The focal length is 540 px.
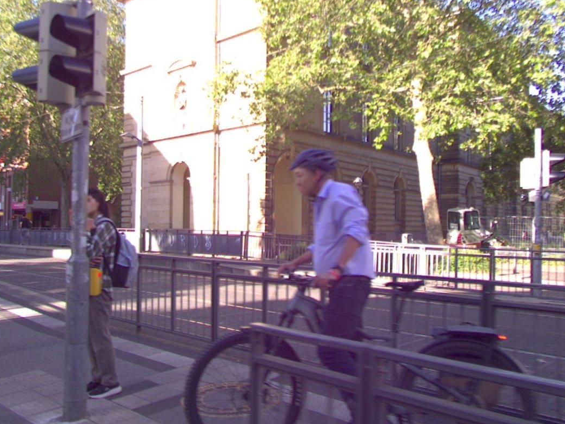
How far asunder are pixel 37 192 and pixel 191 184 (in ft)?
67.8

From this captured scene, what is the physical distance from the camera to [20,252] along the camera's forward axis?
24.6m

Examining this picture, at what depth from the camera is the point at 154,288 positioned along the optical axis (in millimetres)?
11762

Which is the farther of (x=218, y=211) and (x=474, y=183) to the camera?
(x=474, y=183)

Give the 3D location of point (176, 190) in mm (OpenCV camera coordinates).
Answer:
(-6026, -1167, 30257)

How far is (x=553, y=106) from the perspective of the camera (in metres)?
22.7

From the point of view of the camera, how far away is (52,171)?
46.9 meters

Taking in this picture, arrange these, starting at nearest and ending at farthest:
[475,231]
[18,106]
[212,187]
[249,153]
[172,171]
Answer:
1. [249,153]
2. [475,231]
3. [212,187]
4. [172,171]
5. [18,106]

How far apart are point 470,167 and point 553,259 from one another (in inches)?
580

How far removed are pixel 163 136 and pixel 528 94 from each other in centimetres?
1842

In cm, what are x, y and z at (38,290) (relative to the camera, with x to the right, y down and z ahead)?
(-503, 157, 1091)

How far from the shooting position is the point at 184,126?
29122mm

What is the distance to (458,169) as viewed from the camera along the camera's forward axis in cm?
4046

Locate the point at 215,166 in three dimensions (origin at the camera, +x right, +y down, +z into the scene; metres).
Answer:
(-3.47, -2.29, 27.58)

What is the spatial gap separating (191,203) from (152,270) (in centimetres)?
1213

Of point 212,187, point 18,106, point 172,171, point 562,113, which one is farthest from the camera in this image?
point 18,106

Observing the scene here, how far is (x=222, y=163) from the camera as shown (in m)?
27.5

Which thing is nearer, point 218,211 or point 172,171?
point 218,211

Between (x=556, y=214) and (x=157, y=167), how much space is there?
58.0 m

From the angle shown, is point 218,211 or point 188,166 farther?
point 188,166

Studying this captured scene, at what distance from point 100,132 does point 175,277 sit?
26.8 m

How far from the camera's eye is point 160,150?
3050 cm

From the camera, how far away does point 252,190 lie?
25.8 meters
